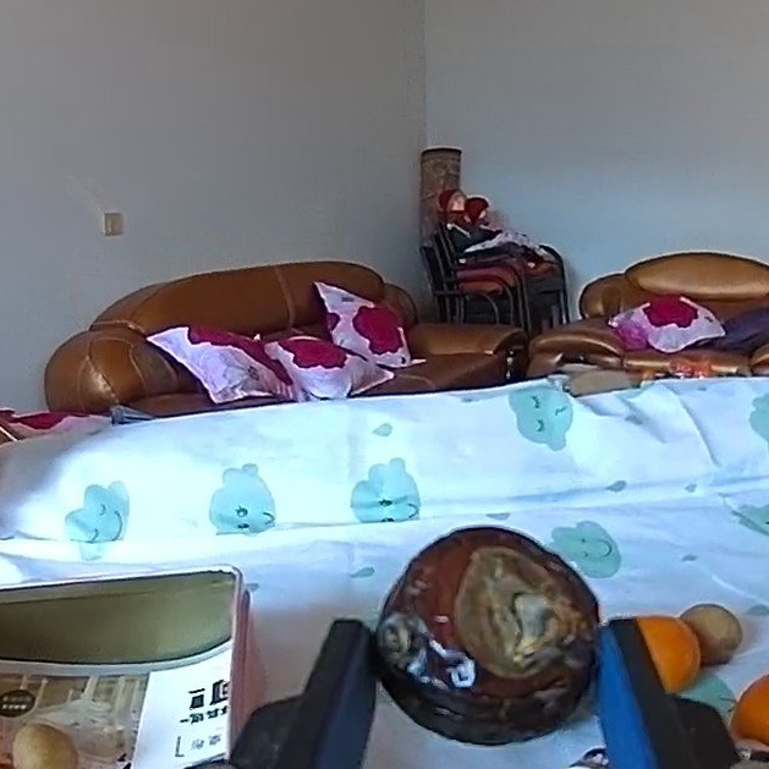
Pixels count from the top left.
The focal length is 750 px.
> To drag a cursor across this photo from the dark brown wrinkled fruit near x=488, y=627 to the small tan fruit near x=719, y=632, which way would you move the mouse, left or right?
right
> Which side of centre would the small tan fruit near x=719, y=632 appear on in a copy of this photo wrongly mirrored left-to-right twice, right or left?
right
